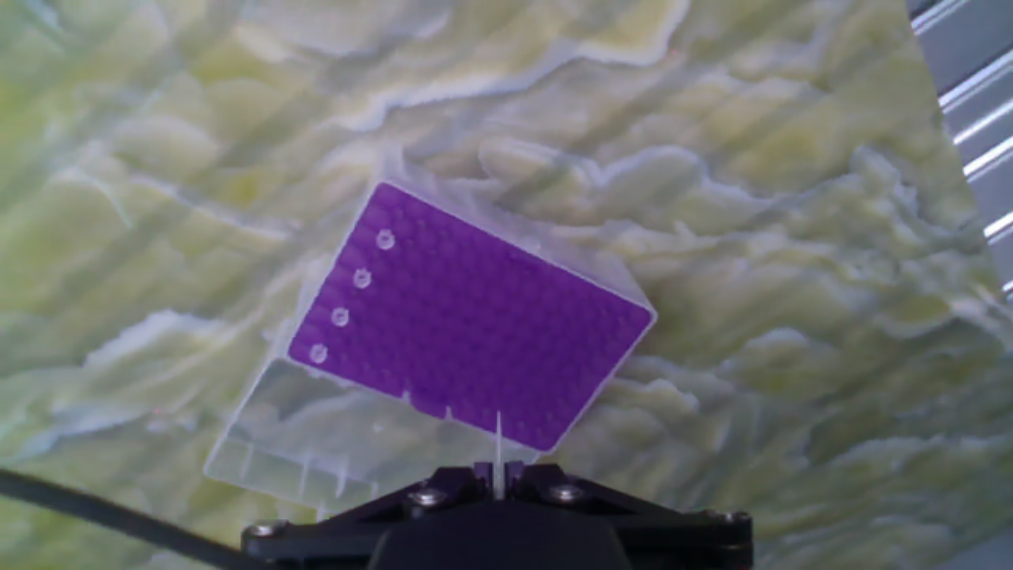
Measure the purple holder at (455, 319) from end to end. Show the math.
Physical span ~ 11.8 cm
Edges: (336, 262), (611, 371)
Span in the image = sqrt((611 - 336)**2 + (371 - 262)**2) = 296 px
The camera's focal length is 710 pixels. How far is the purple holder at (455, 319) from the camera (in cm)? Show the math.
Distance = focal length * physical span / span in the image = 710 * 11.8 / 296 = 28.3 cm
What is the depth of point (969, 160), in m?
0.319
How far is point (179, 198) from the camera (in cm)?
27.6
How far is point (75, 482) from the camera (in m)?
0.335
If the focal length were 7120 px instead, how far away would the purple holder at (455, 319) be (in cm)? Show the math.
Distance = focal length * physical span / span in the image = 7120 * 11.8 / 296 = 283.8 cm
